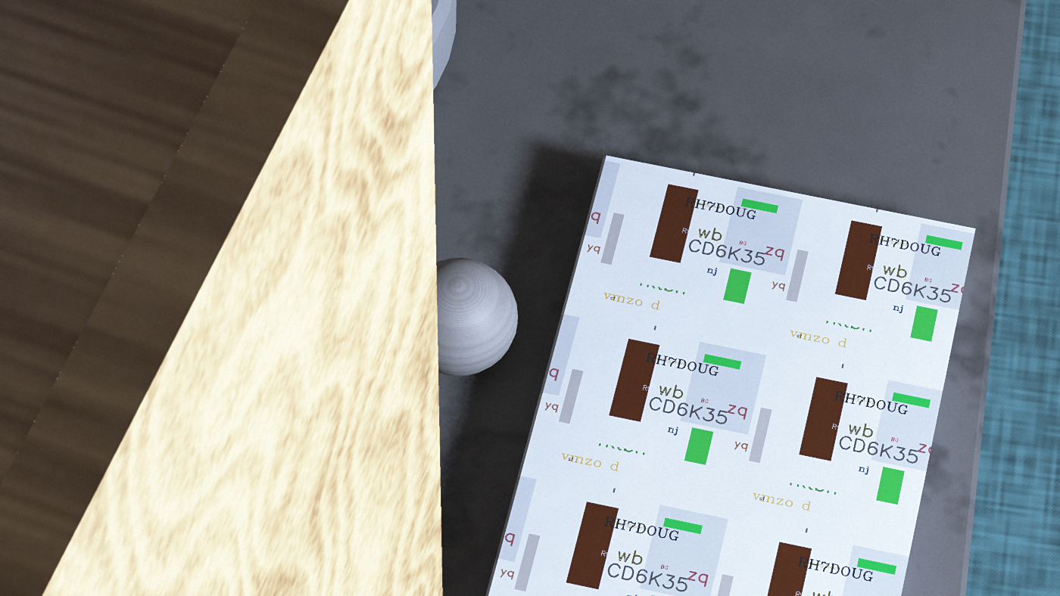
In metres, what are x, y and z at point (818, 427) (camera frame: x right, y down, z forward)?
(0.095, 0.043, 1.252)

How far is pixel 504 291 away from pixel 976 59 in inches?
8.25

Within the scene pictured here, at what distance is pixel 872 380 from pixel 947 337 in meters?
0.031

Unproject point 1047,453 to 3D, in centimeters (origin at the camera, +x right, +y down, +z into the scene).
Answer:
(28.6, 8.6, 209.3)

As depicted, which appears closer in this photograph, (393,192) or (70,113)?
(70,113)

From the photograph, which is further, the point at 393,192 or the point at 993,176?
the point at 993,176

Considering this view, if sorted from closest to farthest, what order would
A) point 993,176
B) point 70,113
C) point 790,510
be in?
1. point 70,113
2. point 790,510
3. point 993,176

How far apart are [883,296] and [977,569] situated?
798 millimetres

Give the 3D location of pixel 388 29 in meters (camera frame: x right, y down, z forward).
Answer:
(-0.024, -0.045, 0.629)

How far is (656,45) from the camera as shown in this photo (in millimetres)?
1362

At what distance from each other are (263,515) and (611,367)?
2.011 feet

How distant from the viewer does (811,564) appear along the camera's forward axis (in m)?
1.225

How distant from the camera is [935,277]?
128.4 cm

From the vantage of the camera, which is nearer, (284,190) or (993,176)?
(284,190)

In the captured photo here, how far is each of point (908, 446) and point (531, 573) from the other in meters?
0.133

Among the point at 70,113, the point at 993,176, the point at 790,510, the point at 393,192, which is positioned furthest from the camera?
the point at 993,176

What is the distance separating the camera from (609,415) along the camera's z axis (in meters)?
1.254

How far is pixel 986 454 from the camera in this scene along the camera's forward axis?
209.2 cm

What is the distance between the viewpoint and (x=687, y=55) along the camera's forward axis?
4.460 feet

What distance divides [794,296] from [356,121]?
0.662m

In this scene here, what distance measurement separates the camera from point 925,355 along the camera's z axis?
1267 millimetres

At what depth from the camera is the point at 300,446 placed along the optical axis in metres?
0.664

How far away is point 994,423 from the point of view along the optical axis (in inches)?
82.77
